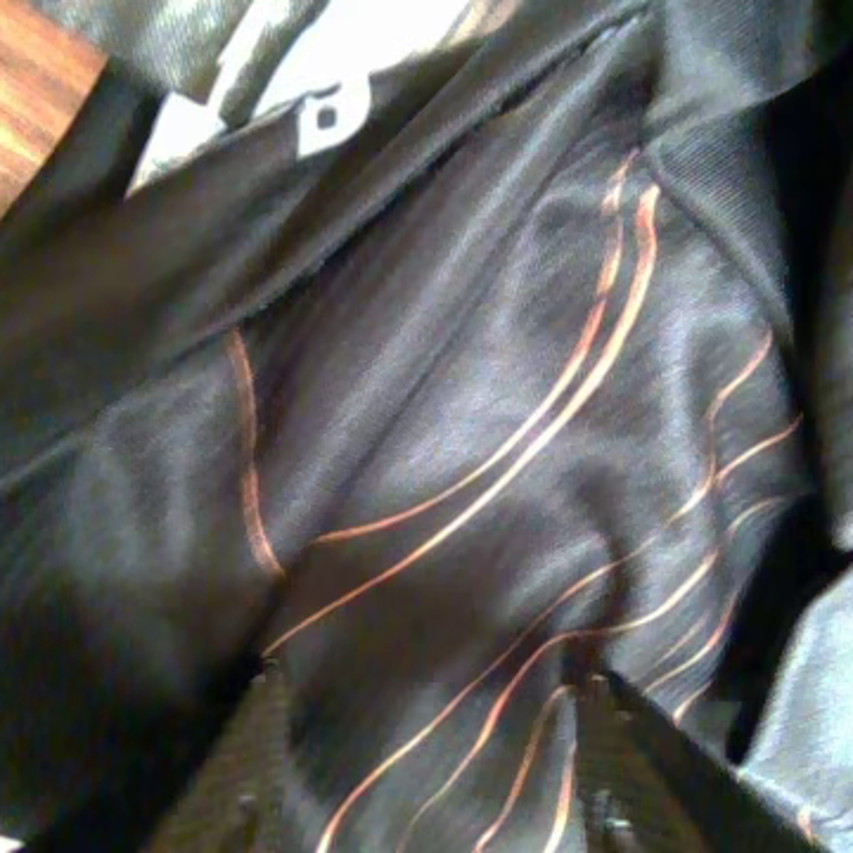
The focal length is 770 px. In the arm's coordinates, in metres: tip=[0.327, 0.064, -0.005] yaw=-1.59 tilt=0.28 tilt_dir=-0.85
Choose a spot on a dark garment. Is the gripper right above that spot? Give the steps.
Dark garment: pixel (356, 425)
Where the gripper would land: (415, 664)
Error right in the picture ≈ -0.007 m
Error up in the picture ≈ 0.033 m
Picture right, in the arm's axes = (cos(yaw), sin(yaw)) = (cos(-1.59), sin(-1.59)) = (-0.019, -1.000)
Picture up, in the arm's axes = (-sin(yaw), cos(yaw)) = (1.000, -0.019)
Move = error right × picture right + error up × picture up = -0.007 × (-0.019, -1.000) + 0.033 × (1.000, -0.019) = (0.033, 0.006) m
New position = tip + move = (0.327, 0.064) + (0.033, 0.006) = (0.360, 0.070) m
Length of the move = √(0.033² + 0.006²) = 0.034 m
Lined up (within 0.02 m)? 0.034 ≥ 0.02, so no
